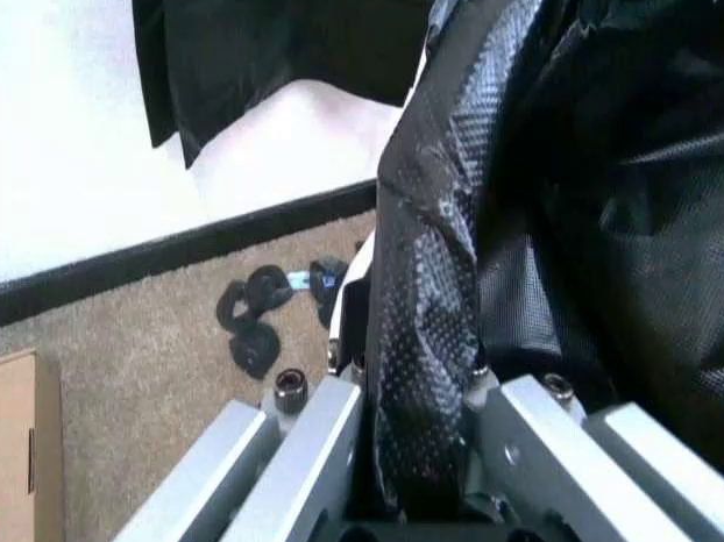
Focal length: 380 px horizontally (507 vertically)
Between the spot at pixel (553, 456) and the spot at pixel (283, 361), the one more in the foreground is the spot at pixel (553, 456).
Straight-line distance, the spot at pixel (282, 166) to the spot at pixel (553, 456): fifty-one centimetres.
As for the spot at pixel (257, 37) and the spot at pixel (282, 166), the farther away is the spot at pixel (282, 166).
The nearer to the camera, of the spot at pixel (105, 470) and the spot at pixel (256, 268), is the spot at pixel (105, 470).
